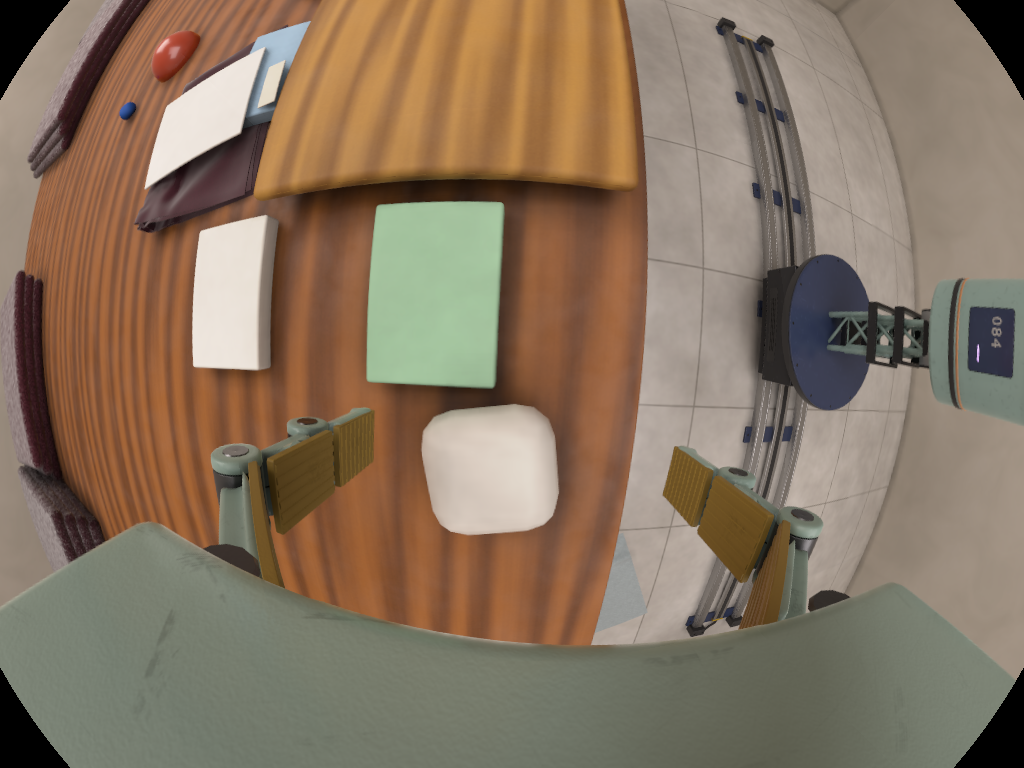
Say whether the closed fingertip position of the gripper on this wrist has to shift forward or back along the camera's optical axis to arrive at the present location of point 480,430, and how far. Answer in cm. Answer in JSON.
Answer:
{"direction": "forward", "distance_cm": 3.8}

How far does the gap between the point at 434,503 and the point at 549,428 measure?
101 millimetres

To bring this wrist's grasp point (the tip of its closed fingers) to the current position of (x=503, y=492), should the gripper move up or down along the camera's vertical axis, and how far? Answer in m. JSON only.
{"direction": "down", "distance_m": 0.033}

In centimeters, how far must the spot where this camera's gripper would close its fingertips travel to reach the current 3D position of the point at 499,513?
6.5

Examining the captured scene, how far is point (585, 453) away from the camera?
11.30 inches

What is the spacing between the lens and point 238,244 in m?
0.236

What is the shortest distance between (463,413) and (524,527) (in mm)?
95

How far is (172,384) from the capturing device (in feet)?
0.908

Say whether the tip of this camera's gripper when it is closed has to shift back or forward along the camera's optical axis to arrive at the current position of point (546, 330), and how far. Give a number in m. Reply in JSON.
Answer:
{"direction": "forward", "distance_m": 0.076}

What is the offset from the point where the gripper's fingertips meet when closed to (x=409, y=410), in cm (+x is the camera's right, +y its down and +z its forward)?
(-9.1, -2.0, 8.5)

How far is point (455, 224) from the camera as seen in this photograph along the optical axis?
0.782ft

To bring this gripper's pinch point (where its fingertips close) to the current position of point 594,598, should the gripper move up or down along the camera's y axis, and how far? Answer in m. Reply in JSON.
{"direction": "down", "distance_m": 0.180}

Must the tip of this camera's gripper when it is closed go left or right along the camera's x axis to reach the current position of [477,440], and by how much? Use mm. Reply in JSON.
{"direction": "left", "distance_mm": 29}

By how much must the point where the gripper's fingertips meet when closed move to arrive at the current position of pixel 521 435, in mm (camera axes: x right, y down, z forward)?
(0, -7, 36)

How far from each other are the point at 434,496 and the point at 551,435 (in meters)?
0.096

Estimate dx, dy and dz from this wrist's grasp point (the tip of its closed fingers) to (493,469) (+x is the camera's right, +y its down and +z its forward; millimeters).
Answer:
(-19, 16, 35)

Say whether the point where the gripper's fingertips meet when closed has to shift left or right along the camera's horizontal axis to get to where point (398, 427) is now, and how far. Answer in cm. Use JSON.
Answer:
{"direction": "left", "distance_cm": 10.1}

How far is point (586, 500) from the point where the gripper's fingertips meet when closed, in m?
0.129

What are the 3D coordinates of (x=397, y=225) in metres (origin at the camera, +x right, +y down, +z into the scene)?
(-0.086, -0.119, 0.238)

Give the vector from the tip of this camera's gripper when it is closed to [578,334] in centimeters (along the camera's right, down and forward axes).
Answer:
(4.6, -8.0, 7.7)
